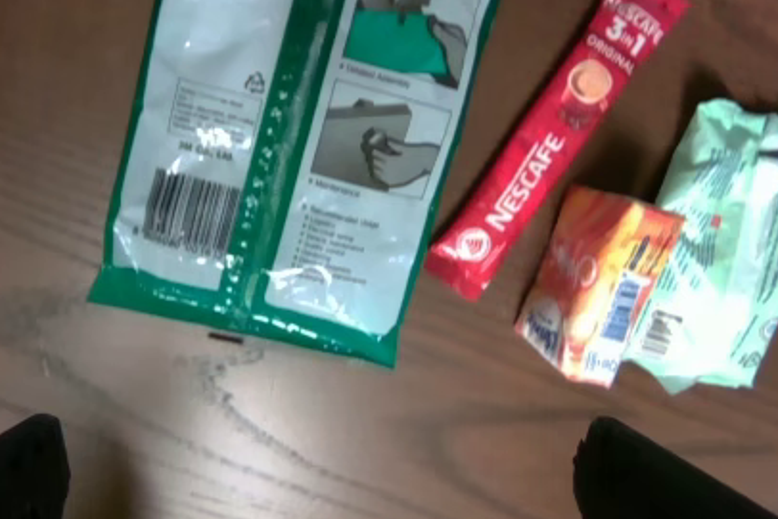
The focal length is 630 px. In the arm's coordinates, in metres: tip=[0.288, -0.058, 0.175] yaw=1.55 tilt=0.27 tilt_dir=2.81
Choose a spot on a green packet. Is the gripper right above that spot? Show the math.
Green packet: pixel (757, 182)
Where the gripper would land: (281, 230)
Error right in the picture ≈ 0.203 m
Error up in the picture ≈ 0.022 m
Picture right, in the arm's axes = (cos(yaw), sin(yaw)) = (cos(1.55), sin(1.55)) = (0.021, 1.000)
Picture up, in the arm's axes = (-sin(yaw), cos(yaw)) = (-1.000, 0.021)
Move = error right · picture right + error up · picture up = 0.203 · (0.021, 1.000) + 0.022 · (-1.000, 0.021) = (-0.018, 0.203) m
New position = tip + move = (0.288, -0.058) + (-0.018, 0.203) = (0.270, 0.145) m
Length of the move = √((-0.018)² + 0.203²) = 0.204 m
Lined up (within 0.02 m)? 0.204 ≥ 0.02, so no
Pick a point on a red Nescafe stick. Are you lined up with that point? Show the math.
Red Nescafe stick: pixel (642, 8)
Where the gripper would land: (281, 230)
Error right in the picture ≈ 0.150 m
Error up in the picture ≈ 0.093 m
Picture right, in the arm's axes = (cos(yaw), sin(yaw)) = (cos(1.55), sin(1.55)) = (0.021, 1.000)
Picture up, in the arm's axes = (-sin(yaw), cos(yaw)) = (-1.000, 0.021)
Move = error right · picture right + error up · picture up = 0.150 · (0.021, 1.000) + 0.093 · (-1.000, 0.021) = (-0.090, 0.152) m
New position = tip + move = (0.288, -0.058) + (-0.090, 0.152) = (0.198, 0.094) m
Length of the move = √((-0.090)² + 0.152²) = 0.177 m
Lined up (within 0.02 m)? 0.177 ≥ 0.02, so no
